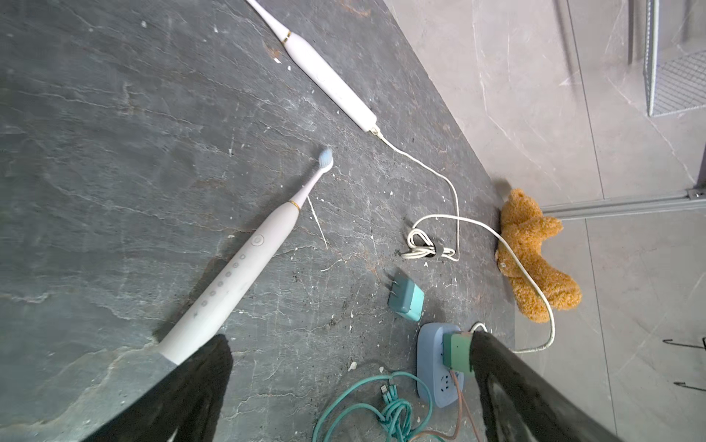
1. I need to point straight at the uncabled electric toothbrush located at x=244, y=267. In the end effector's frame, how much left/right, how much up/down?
Left 0.083 metres, down 0.034 metres
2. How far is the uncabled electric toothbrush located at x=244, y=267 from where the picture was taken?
Approximately 0.190 metres
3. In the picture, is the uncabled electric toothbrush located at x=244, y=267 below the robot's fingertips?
No
